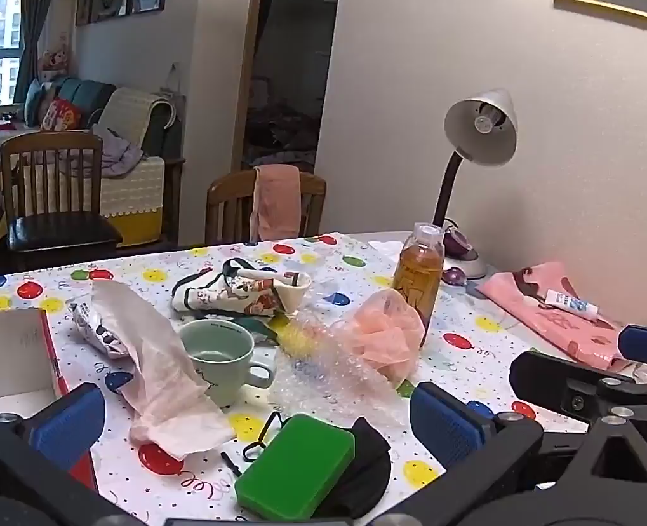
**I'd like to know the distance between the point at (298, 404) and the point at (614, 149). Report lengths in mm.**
Estimated: 852 mm.

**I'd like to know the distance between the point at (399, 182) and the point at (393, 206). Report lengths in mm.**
Estimated: 74 mm.

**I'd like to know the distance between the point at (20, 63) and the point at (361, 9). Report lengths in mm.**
Estimated: 4224 mm.

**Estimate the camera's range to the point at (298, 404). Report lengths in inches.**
About 20.9 in from the camera.

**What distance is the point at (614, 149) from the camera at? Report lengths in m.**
Roughly 0.872 m from the viewpoint.

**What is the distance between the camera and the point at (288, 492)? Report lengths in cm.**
Looks like 37.0 cm.

